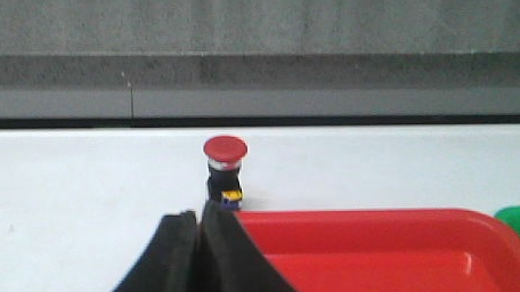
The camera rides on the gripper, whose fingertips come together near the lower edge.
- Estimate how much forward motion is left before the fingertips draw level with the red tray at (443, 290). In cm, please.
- Roughly 26.9 cm.
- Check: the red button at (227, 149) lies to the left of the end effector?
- no
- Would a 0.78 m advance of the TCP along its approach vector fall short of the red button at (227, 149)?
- no
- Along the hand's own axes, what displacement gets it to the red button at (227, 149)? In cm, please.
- In the end effector's own frame, reaching the red button at (227, 149) takes a move of 3.2 cm right, 12.1 cm down and 34.8 cm forward.
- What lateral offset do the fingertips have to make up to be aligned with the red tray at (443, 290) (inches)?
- 7.7 in right to line up with the red tray at (443, 290).
